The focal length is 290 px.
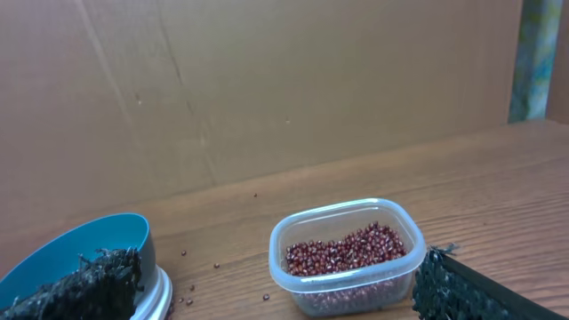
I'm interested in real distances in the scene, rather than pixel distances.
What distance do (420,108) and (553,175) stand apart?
0.818 ft

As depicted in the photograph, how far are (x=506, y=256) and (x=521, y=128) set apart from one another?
0.401 meters

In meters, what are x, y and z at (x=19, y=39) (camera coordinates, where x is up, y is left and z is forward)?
(0.225, 0.497, 0.541)

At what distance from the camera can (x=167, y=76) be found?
574 mm

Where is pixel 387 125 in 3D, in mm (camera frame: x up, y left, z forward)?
(71, -228, 625)

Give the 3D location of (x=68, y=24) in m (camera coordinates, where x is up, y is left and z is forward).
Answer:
(0.251, 0.400, 0.533)

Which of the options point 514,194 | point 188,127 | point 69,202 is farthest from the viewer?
point 69,202

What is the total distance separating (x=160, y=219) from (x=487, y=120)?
0.729 meters

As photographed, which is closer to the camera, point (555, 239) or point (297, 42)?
point (555, 239)

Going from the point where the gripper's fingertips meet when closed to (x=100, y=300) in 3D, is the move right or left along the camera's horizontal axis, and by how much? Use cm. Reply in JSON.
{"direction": "left", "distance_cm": 4.8}

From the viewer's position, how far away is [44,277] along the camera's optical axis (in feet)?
1.187

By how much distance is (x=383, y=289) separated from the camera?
28.5 cm

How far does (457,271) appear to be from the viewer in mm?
77

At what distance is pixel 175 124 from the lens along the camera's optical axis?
612mm

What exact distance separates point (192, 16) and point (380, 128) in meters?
0.440

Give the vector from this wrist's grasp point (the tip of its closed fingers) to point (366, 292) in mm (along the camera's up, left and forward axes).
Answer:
(-98, -84, 189)

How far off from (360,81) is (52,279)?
0.595 metres

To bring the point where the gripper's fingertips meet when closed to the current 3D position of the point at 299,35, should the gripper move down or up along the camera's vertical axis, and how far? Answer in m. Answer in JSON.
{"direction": "up", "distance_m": 0.271}

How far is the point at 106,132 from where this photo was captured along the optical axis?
2.016 feet

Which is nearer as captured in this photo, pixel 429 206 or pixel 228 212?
pixel 429 206

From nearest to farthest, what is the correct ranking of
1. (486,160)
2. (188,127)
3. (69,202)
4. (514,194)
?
(514,194), (486,160), (188,127), (69,202)

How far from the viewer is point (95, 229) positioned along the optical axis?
40.4 cm

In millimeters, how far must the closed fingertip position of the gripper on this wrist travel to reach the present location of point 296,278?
196

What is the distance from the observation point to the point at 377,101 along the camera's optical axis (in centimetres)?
60.4

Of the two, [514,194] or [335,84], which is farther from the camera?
[335,84]

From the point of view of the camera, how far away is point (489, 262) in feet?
1.062

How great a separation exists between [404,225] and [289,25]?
1.361 feet
